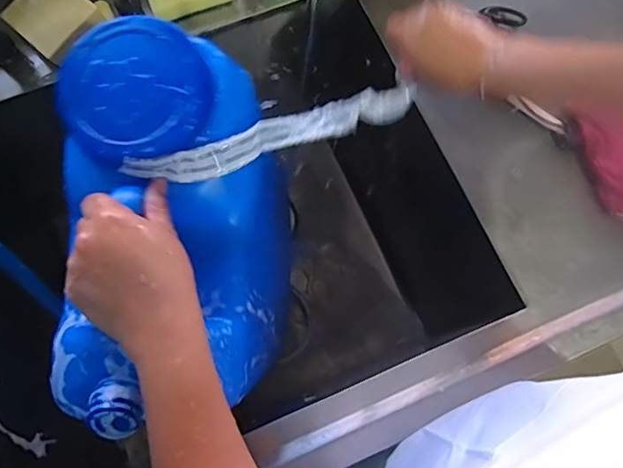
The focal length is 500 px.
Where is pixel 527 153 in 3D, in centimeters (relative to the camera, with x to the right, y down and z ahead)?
(23.8, -9.0, 57.0)

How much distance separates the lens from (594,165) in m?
0.560

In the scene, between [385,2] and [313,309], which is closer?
[385,2]

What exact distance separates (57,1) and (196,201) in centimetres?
31.7

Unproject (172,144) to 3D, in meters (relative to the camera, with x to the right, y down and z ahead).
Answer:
(-0.107, -0.069, 0.375)

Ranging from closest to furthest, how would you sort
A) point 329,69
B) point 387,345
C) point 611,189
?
1. point 611,189
2. point 329,69
3. point 387,345

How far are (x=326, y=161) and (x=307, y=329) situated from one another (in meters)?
0.297

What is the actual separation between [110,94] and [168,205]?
97 mm

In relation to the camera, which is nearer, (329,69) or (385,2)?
(385,2)

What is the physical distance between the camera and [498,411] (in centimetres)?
38.7

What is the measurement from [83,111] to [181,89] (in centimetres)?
7.9

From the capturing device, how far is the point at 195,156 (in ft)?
1.256

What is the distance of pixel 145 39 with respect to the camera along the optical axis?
380 millimetres

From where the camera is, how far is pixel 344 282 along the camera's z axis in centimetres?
88.2

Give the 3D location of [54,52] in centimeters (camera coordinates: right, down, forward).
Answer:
(-27.8, -19.7, 51.9)

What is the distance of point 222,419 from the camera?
1.051 feet

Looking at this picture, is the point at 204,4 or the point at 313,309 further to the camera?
the point at 313,309

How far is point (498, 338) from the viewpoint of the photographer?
0.505 m

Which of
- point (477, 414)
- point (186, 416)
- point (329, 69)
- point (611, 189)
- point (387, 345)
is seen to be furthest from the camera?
point (387, 345)

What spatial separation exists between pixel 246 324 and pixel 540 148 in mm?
381

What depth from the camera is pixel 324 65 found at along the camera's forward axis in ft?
2.257

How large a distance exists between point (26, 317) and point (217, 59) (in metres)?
0.366

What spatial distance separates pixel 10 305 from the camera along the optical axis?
1.751ft
